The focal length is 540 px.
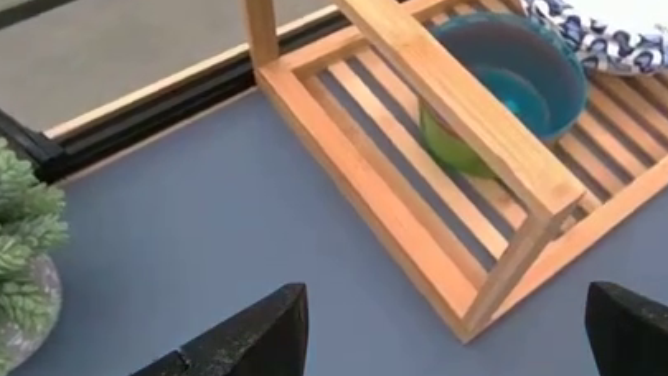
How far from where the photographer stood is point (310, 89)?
0.433m

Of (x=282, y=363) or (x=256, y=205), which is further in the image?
(x=256, y=205)

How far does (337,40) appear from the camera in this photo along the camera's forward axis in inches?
17.57

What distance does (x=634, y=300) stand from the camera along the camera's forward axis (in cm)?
8.7

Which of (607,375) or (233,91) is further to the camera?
(233,91)

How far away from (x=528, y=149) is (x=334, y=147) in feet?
0.638

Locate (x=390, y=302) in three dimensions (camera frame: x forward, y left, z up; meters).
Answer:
(0.348, -0.037, -0.076)

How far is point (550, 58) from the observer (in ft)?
1.284

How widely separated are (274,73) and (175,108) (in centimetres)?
7.5

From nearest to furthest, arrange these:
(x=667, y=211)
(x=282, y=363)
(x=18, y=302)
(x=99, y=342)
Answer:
(x=282, y=363), (x=18, y=302), (x=99, y=342), (x=667, y=211)

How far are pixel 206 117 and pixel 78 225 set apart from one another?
0.379 ft

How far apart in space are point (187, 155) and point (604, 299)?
1.132 ft

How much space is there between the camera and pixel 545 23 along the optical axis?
1.343 feet

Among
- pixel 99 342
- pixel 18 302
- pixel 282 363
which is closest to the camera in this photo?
pixel 282 363

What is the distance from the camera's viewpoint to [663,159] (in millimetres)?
399

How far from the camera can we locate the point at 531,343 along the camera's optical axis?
333 mm

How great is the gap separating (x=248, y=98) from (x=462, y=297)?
0.736ft

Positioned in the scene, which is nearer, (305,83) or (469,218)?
(469,218)

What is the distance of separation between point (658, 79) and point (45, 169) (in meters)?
0.495

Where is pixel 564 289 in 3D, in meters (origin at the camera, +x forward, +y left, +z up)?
(0.353, -0.161, -0.071)

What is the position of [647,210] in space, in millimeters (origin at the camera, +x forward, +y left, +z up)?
(388, -244, -17)

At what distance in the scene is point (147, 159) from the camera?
1.298 feet

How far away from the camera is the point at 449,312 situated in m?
0.330
